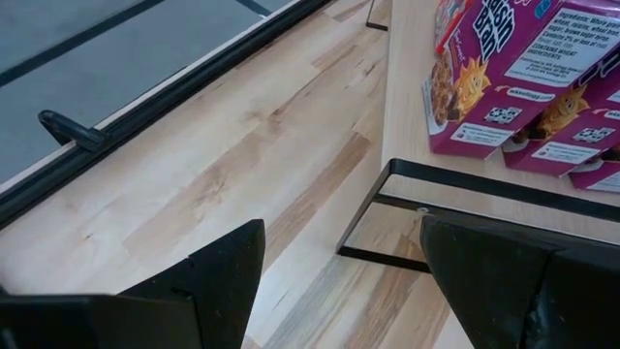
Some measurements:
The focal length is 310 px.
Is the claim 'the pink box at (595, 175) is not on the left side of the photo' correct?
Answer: yes
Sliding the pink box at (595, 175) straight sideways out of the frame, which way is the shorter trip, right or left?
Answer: right
